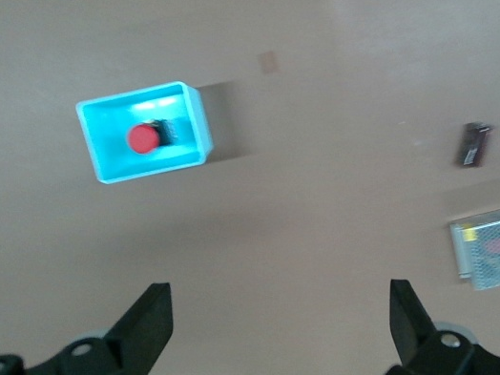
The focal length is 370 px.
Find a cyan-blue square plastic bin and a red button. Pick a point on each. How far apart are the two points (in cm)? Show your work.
Cyan-blue square plastic bin: at (107, 117), depth ≈ 51.7 cm
Red button: at (143, 136), depth ≈ 46.7 cm
Difference across the image ≈ 7.9 cm
Depth difference = 51.7 - 46.7 = 5.0 cm
Total distance = √(difference across the image² + depth difference²) = √(7.9² + 5.0²) = 9.3 cm
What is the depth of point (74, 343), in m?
0.105
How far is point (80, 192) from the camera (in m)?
0.559
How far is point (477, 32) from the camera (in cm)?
51.8
